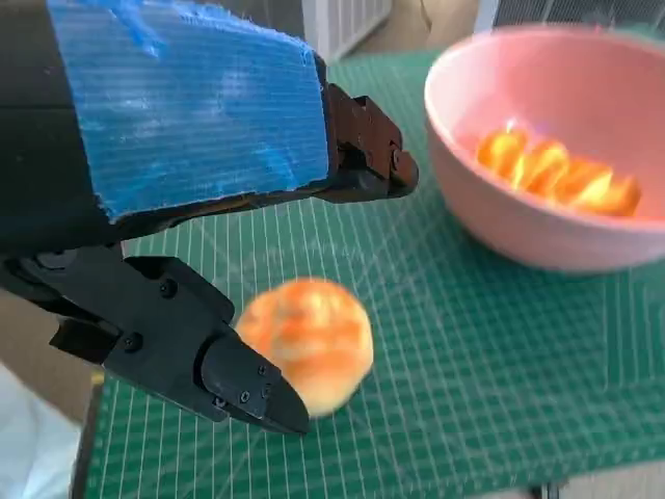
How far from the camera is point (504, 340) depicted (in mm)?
250

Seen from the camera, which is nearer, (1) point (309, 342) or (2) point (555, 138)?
(1) point (309, 342)

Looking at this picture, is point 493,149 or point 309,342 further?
point 493,149

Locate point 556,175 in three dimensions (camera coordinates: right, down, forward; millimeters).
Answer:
(144, -49, 258)

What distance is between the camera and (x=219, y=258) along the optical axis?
0.295 metres

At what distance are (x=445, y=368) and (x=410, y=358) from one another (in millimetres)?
21

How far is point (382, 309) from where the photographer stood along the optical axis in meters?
0.266

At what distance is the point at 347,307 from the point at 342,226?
10.8 centimetres

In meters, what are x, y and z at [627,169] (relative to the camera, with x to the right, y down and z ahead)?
(0.214, -0.059, 0.291)

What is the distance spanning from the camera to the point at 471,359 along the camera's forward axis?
0.801 ft

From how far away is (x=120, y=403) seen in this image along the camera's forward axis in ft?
0.775

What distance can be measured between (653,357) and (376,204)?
0.202 meters

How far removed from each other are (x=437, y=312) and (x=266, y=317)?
0.380 feet

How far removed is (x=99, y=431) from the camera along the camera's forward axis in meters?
0.228

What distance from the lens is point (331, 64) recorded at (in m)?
0.441

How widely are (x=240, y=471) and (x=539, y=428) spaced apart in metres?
0.162

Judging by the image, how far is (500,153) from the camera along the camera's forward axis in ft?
0.888

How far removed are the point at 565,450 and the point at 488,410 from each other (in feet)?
0.136

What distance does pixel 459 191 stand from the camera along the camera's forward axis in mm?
237

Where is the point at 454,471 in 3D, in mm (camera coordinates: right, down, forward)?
(64, 113, 209)
